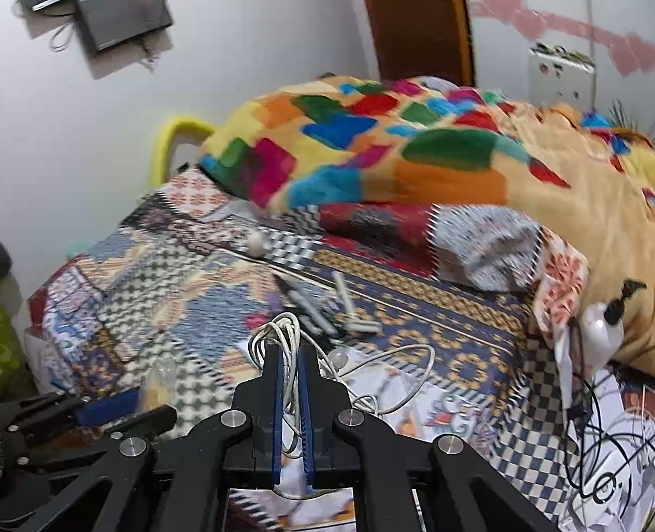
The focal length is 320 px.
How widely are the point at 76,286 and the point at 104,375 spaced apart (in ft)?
0.71

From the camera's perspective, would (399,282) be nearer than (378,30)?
Yes

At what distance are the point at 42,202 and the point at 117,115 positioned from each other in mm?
475

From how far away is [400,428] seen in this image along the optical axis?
265 millimetres

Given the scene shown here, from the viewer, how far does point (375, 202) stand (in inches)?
19.95

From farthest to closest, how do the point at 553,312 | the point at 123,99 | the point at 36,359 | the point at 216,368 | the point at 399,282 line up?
the point at 123,99
the point at 36,359
the point at 399,282
the point at 216,368
the point at 553,312

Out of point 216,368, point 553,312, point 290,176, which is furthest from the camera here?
point 290,176

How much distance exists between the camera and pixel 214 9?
116.1 centimetres

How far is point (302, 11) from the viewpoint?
5.409 ft

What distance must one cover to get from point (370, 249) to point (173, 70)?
4.318 feet

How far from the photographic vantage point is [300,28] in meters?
1.69

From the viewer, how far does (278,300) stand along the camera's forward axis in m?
0.41

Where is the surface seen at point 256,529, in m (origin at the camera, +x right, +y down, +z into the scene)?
(-0.055, 0.241, 0.214)

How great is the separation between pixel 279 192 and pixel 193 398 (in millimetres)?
455

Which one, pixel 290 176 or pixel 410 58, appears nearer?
pixel 290 176

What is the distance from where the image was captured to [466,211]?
415 mm

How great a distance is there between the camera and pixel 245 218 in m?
0.73

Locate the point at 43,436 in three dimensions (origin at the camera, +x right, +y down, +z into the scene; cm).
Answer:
(-17.5, 10.9, 11.9)

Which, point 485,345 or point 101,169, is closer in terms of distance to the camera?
point 485,345

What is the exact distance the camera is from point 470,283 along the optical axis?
1.323 feet

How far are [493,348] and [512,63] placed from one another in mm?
1864

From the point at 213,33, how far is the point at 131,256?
136.1 centimetres

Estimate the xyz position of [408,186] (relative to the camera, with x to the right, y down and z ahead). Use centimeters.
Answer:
(12.6, -12.1, 47.2)
